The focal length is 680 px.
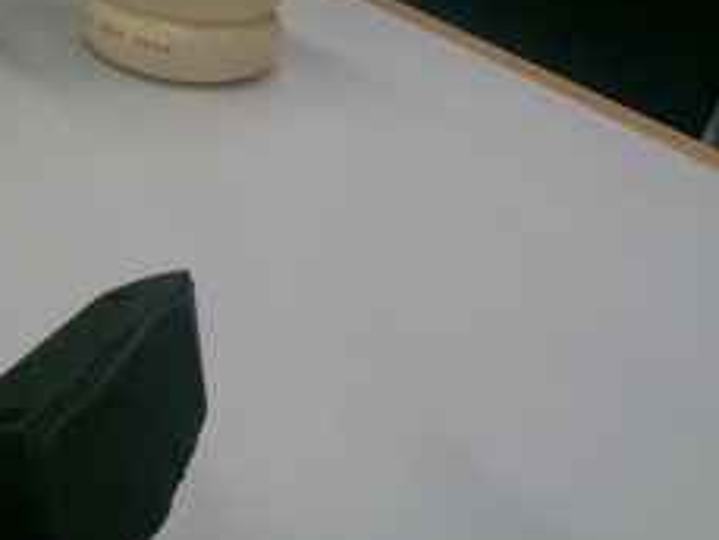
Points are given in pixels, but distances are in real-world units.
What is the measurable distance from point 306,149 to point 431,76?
5.88 inches

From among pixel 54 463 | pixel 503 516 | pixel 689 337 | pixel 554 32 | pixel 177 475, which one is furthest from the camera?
pixel 554 32

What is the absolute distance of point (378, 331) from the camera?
0.759ft

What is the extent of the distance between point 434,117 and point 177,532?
281 mm

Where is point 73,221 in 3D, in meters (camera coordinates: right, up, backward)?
(-0.099, 0.017, -0.250)

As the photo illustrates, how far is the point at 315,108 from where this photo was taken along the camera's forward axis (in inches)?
14.41

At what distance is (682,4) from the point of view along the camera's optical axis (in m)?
1.44

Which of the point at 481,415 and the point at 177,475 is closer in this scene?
the point at 177,475

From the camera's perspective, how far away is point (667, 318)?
267 mm

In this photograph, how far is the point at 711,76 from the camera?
58.75 inches

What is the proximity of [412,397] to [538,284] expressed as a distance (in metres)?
0.09

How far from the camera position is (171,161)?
0.964ft

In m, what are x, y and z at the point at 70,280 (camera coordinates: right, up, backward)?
(-0.090, -0.003, -0.226)

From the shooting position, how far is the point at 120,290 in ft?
0.30

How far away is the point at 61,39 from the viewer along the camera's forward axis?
0.37 metres

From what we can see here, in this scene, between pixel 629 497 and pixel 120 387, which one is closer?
pixel 120 387

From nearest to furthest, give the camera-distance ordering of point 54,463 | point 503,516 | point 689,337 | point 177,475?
point 54,463
point 177,475
point 503,516
point 689,337

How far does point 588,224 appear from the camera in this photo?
319mm

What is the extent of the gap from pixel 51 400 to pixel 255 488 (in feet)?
0.39

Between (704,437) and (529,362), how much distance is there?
0.204ft

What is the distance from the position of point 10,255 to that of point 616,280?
0.23 meters

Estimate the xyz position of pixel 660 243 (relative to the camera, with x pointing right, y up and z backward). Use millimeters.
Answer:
(146, 13, -316)

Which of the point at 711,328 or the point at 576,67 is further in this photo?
the point at 576,67
